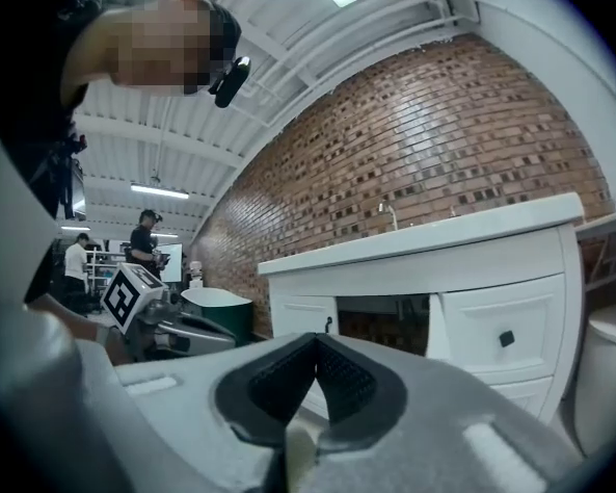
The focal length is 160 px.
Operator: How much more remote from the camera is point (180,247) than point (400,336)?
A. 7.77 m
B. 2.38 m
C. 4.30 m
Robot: B.
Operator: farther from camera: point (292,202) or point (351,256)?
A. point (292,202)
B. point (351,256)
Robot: A.
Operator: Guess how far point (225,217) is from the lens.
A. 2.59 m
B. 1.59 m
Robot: A.
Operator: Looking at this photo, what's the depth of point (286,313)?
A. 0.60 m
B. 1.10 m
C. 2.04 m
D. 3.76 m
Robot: A.
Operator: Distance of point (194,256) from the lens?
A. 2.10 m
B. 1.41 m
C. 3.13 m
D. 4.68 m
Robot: D.
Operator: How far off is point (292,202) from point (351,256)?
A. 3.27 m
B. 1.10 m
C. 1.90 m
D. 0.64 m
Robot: B.
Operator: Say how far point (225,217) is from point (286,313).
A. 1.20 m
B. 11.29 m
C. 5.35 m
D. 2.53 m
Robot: D.
